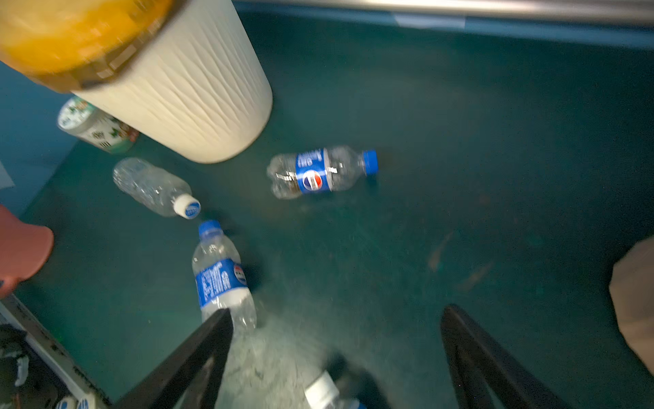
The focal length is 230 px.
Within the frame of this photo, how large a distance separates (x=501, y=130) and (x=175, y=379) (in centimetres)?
44.0

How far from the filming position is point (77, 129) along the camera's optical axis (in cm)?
42.9

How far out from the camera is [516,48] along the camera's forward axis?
39.0 cm

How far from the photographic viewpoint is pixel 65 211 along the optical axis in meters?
0.490

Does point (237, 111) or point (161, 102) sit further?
point (237, 111)

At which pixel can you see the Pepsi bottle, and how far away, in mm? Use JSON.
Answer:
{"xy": [320, 171], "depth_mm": 316}

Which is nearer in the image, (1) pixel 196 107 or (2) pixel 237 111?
(1) pixel 196 107

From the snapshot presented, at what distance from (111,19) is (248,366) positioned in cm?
38.5

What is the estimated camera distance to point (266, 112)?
415mm

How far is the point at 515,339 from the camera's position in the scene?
0.259m

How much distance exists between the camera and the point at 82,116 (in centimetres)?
42.9

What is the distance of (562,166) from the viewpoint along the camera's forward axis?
31.4 centimetres

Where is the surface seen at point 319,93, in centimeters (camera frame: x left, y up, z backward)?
(1.5, 18.6, -45.8)

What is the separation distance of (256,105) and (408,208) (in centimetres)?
28.5

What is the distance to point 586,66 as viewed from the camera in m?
0.356

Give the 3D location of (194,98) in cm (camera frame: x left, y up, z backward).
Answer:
(17.0, 11.4, -29.5)

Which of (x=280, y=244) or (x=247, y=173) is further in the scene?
(x=247, y=173)

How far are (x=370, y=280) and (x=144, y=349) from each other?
352 millimetres
